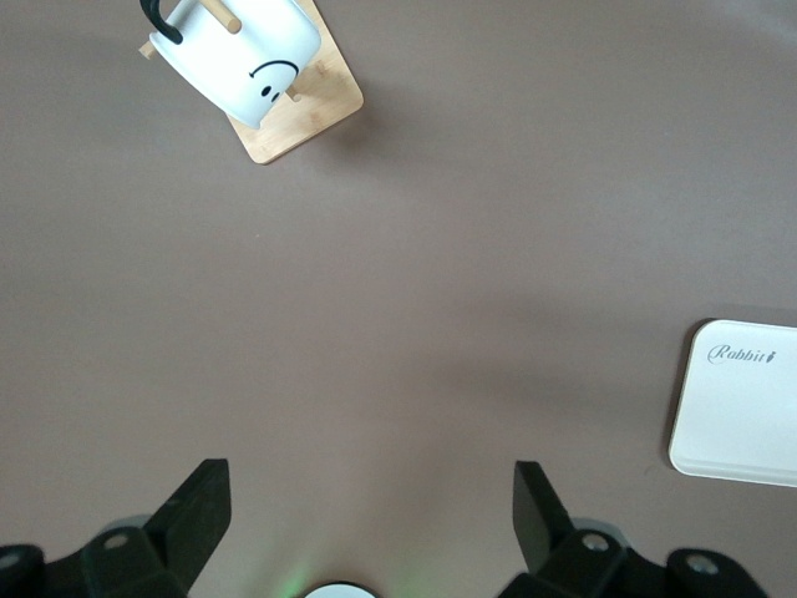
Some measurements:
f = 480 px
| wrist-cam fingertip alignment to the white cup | 9.9 centimeters left, 21.0 centimeters up |
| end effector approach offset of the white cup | 18.7 centimeters |
